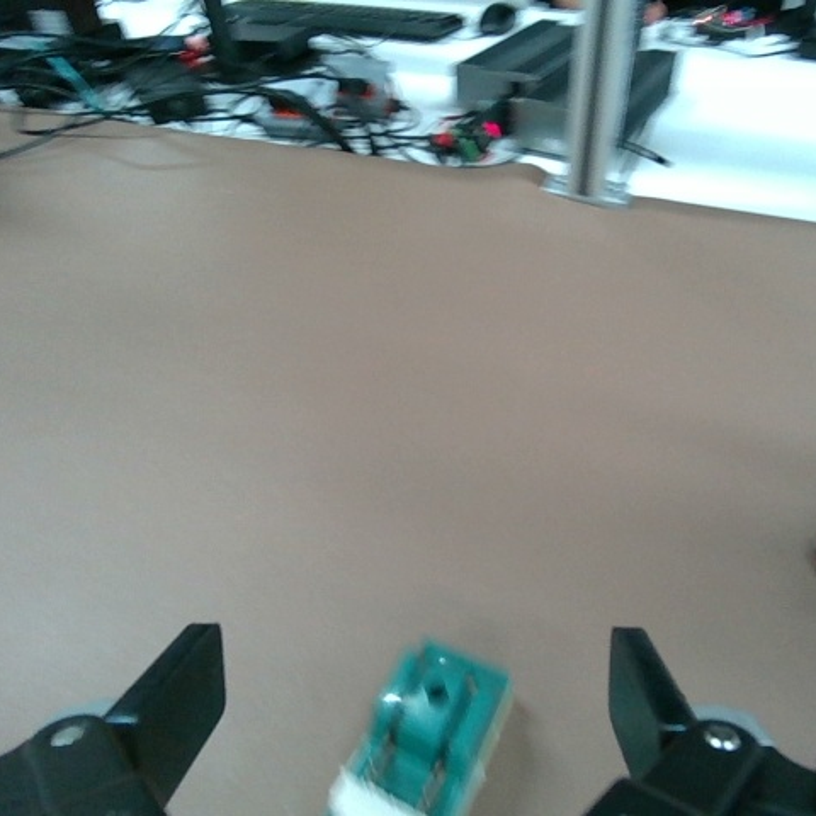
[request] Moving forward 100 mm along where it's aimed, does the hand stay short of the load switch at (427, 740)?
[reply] no
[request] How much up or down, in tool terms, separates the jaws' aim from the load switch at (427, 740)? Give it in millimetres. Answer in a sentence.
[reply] Measured in the wrist cam image, the load switch at (427, 740)'s vertical distance from the end effector's aim line is 71 mm down.
